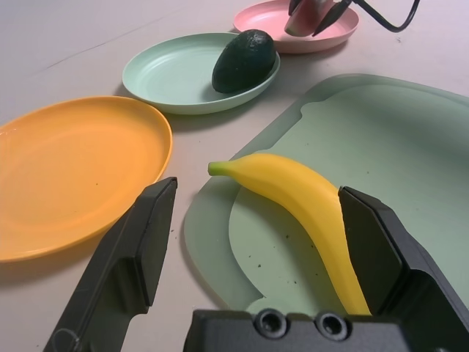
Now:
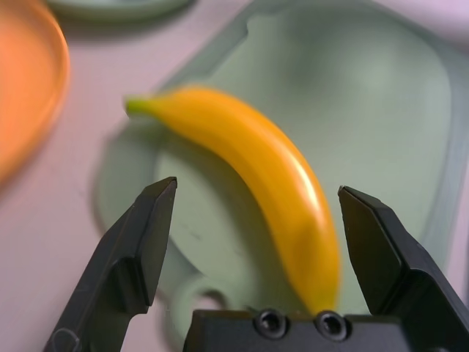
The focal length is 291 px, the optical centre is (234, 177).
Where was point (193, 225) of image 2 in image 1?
[257, 257]
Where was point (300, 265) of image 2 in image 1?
[347, 287]
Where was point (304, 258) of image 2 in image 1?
[350, 280]
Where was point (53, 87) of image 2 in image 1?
[162, 161]
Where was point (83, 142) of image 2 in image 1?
[179, 197]
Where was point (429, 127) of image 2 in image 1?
out of view
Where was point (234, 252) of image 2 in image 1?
[291, 280]
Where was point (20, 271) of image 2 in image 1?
hidden
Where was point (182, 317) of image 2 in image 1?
hidden
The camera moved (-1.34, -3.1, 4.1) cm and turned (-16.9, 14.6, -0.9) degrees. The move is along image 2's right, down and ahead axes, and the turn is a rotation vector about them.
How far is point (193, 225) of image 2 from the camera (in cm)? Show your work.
In image 1: (257, 257)
Lens distortion: small
Without the rotation = (257, 257) rotated by (16.9, -14.6, 0.9) degrees = (182, 169)
Parallax in y = 169 - 225 = -56 px
Pixels from centre = 169 - 177 = -8 px
Depth = (focal length * move down - pixels from centre * move ahead) / parallax = (291 * (-3.1) - (-8) * 4.1) / (-56) = (-902.1 - (-32.8)) / (-56) = -869.3 / (-56) = 15.5 cm
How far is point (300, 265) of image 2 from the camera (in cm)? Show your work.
In image 1: (347, 287)
Lens distortion: small
Without the rotation = (347, 287) rotated by (16.9, -14.6, 0.9) degrees = (262, 193)
Parallax in y = 193 - 265 = -72 px
Pixels from centre = 193 - 177 = 16 px
Depth = (focal length * move down - pixels from centre * move ahead) / parallax = (291 * (-3.1) - 16 * 4.1) / (-72) = (-902.1 - 65.6) / (-72) = -967.7 / (-72) = 13.4 cm
